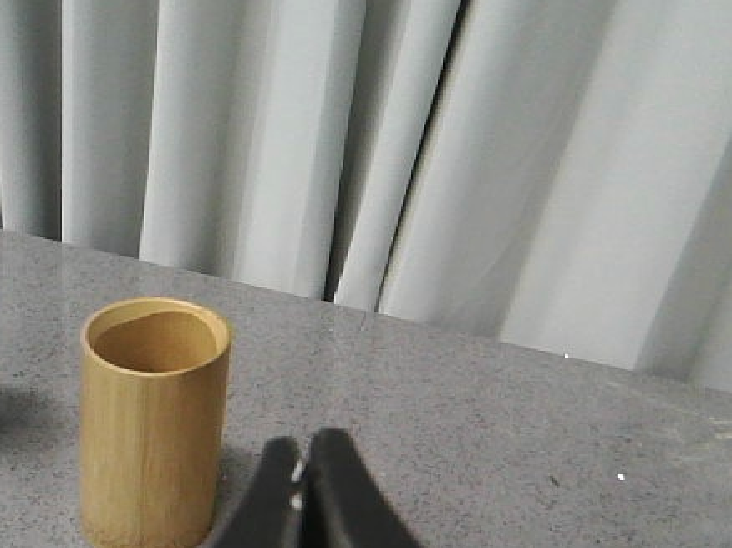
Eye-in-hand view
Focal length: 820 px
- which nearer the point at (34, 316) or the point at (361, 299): the point at (34, 316)
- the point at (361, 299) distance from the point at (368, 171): 12 centimeters
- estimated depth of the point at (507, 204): 74 centimeters
